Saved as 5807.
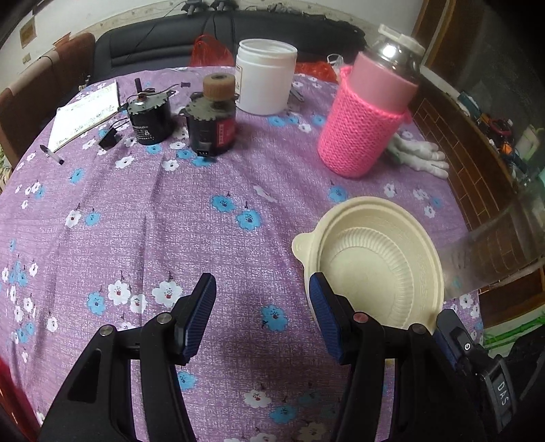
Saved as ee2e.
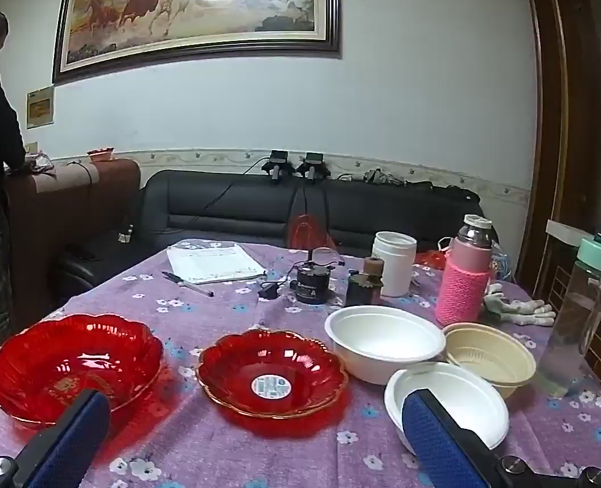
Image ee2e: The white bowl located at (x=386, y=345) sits 457 mm from the camera.
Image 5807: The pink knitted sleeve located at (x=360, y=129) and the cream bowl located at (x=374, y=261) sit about 135 mm from each other.
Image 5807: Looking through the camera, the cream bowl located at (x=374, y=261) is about 191 mm away.
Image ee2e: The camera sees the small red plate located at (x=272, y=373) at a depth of 394 mm.
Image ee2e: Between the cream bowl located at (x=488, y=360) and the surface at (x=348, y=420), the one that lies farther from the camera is the cream bowl located at (x=488, y=360).
